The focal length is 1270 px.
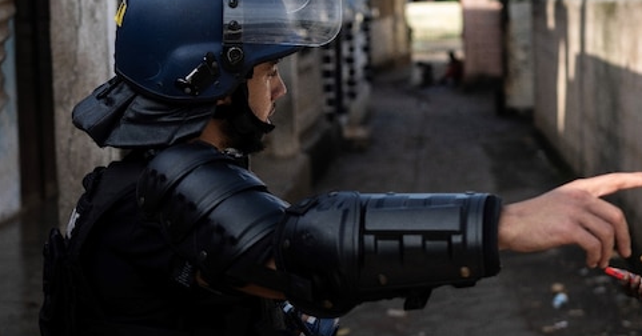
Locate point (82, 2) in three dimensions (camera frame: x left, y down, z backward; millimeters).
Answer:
(975, -678, -5107)

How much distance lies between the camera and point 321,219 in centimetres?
198

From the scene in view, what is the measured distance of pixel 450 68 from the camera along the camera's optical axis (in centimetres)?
2817

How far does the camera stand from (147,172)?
7.49ft

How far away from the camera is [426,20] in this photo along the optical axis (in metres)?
47.4

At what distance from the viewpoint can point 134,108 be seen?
2582 millimetres

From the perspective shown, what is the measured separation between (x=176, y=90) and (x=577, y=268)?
7.00m

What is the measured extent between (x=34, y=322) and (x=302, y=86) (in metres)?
7.20

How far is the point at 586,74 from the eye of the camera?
11872mm

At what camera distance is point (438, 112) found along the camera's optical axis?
71.3 feet

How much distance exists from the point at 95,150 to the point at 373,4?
26.7m

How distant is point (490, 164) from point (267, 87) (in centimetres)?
1221

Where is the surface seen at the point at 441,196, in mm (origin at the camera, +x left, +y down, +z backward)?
(-181, 43, -1944)

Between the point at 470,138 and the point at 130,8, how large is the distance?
1511cm

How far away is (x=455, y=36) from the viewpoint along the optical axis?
45306 mm

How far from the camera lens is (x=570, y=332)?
24.6 feet

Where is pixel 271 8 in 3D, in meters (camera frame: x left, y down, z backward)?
(0.10, -0.33, -2.59)

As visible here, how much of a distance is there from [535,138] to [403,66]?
18.7m
